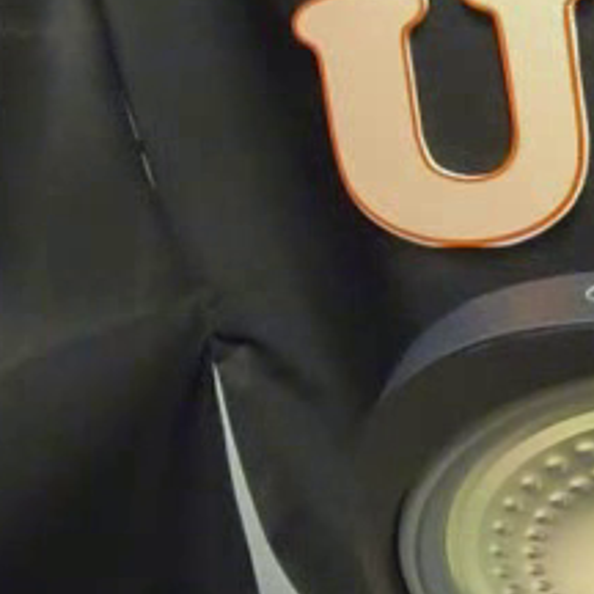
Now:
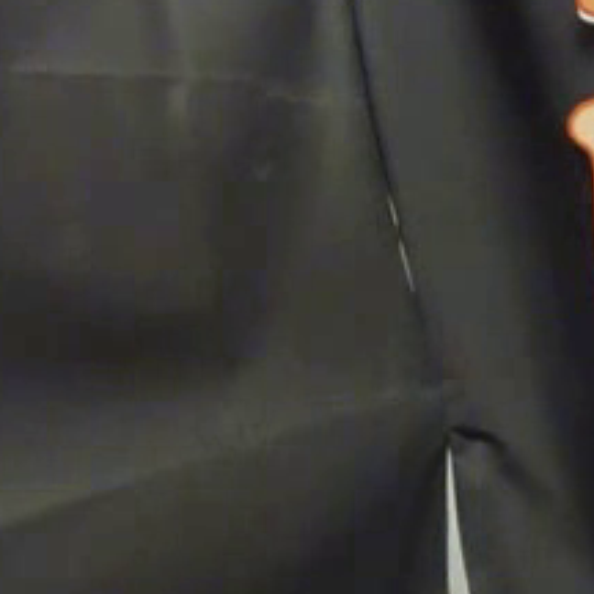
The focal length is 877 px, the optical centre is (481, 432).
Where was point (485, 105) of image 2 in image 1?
[221, 16]
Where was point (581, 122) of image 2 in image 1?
[304, 20]
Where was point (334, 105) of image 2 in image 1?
[66, 34]
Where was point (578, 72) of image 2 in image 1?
out of view
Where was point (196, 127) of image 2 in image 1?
out of view
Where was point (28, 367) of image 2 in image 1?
out of view
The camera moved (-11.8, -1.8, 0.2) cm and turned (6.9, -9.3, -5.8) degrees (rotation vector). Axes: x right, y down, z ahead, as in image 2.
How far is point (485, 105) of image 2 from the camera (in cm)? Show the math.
Same point in image 1: (221, 16)
Lens distortion: too large to triangulate
Estimated depth ≈ 103.8 cm
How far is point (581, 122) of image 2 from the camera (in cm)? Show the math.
Same point in image 1: (304, 20)
Lens distortion: too large to triangulate
Estimated depth ≈ 94.5 cm
